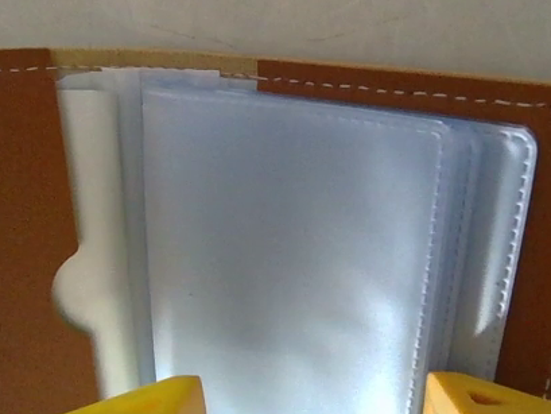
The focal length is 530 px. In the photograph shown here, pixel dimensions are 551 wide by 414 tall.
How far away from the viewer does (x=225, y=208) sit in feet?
0.321

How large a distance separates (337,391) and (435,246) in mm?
36

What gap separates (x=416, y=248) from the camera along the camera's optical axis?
3.38 inches

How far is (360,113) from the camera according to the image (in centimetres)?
8.3

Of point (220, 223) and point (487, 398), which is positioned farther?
point (220, 223)

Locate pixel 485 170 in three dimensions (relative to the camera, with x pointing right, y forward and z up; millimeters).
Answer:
(32, 79, 6)

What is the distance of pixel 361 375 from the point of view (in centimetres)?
9.8

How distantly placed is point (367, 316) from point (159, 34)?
0.067 metres

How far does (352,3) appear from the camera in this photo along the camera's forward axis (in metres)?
0.087

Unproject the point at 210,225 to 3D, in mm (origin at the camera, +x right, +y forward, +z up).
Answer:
(-12, 100, -4)

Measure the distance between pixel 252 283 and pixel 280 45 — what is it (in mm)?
44

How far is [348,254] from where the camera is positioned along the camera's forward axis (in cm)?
9.1

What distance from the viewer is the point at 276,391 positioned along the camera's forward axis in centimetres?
10.7

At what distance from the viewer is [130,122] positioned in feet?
0.335

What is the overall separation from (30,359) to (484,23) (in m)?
0.113

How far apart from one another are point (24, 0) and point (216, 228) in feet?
0.217

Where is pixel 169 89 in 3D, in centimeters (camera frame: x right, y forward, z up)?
(-1.9, 9.6, 2.1)

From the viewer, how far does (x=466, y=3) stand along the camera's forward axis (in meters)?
0.080

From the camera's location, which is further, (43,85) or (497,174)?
(43,85)

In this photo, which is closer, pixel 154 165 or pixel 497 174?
pixel 497 174
